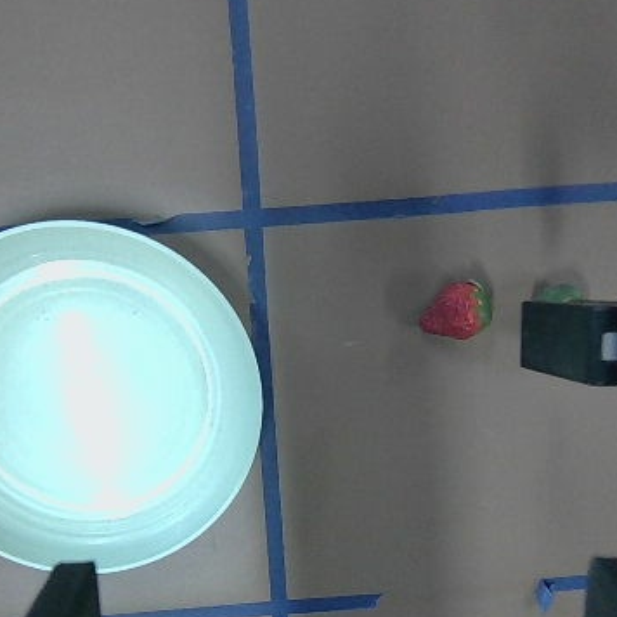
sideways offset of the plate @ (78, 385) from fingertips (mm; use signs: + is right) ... -131
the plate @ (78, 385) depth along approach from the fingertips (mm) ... 291
